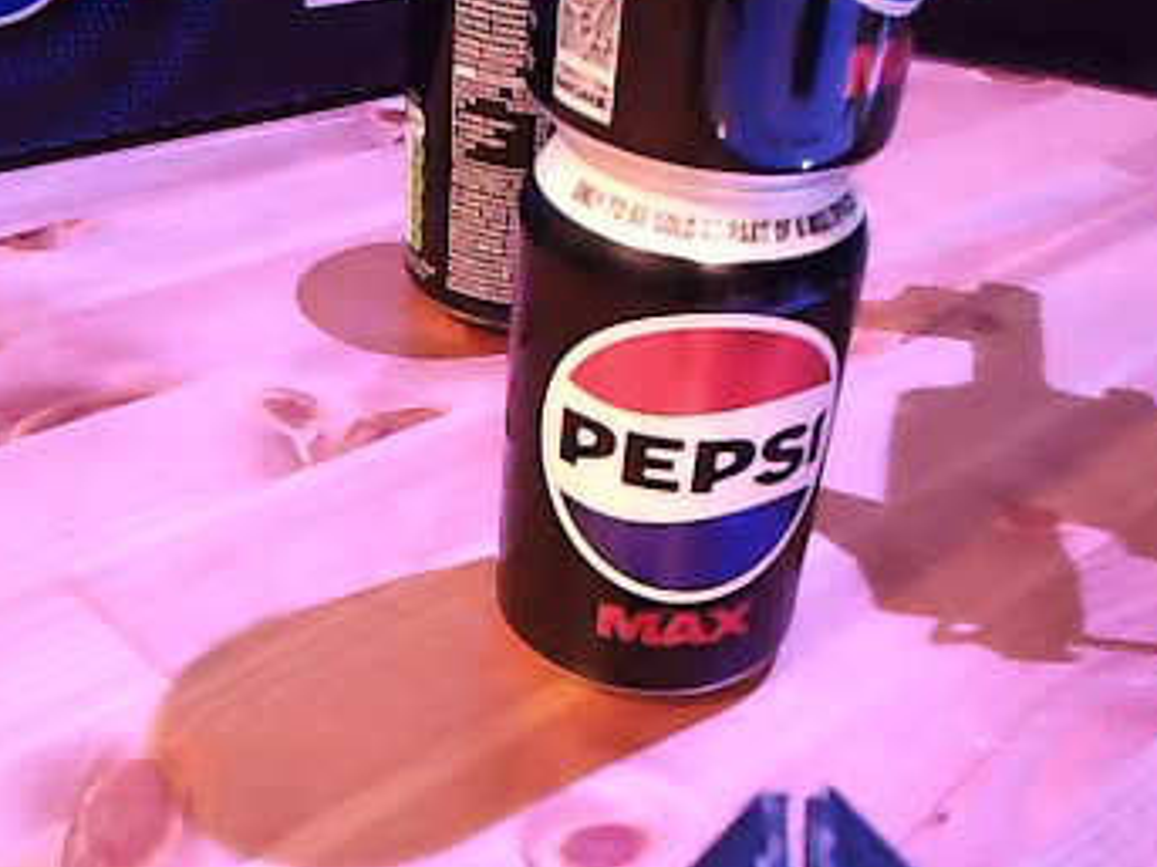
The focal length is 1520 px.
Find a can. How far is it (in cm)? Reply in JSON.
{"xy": [689, 295], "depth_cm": 25.1}
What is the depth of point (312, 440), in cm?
37.5
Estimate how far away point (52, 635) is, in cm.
30.8
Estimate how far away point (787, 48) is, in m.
0.22
